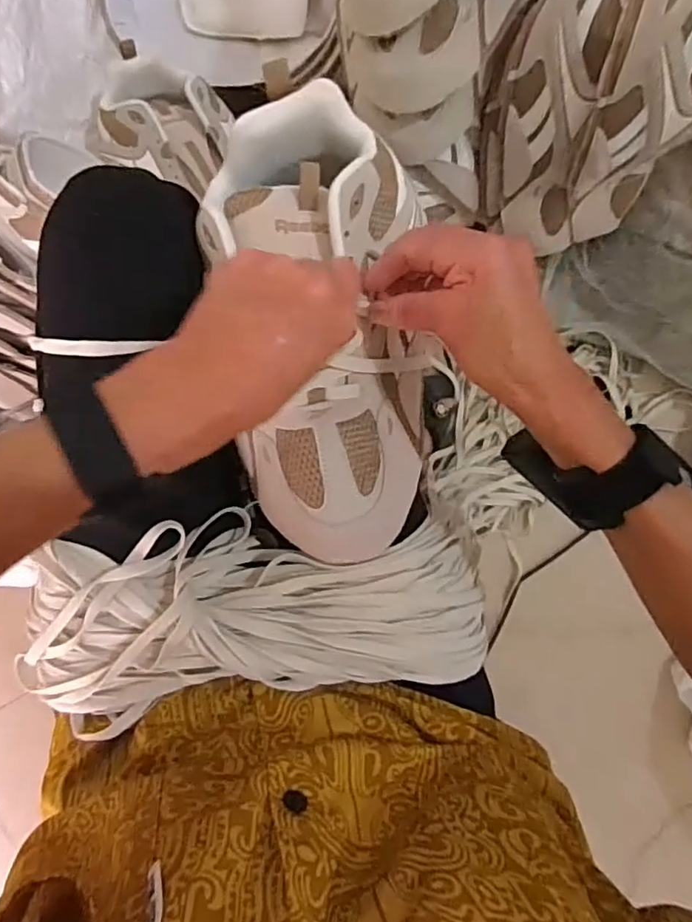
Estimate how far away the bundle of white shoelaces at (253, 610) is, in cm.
36.3
